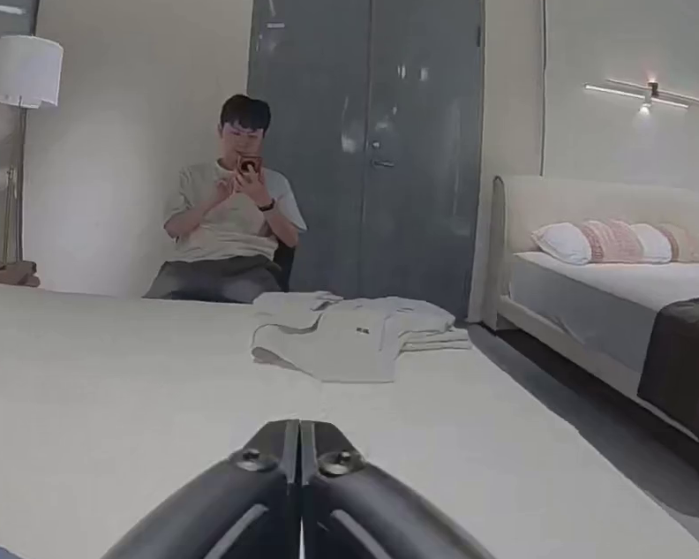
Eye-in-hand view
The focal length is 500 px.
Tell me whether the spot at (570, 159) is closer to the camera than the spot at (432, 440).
nope

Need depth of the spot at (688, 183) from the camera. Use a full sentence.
The spot at (688, 183) appears at a camera distance of 327 cm.

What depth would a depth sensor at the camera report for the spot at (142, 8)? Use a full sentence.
The camera is separated from the spot at (142, 8) by 250 cm.

